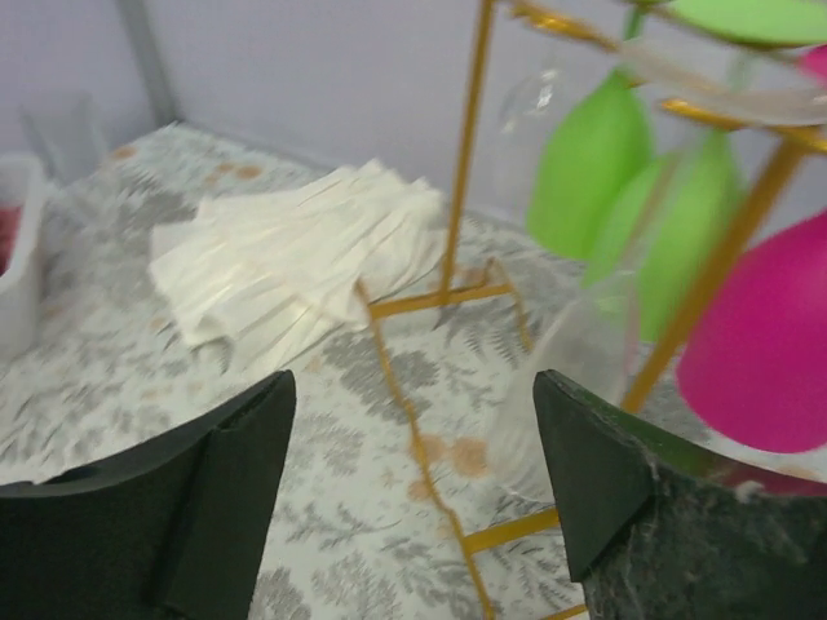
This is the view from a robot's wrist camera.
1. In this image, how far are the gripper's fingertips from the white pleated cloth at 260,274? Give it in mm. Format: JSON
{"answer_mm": 412}
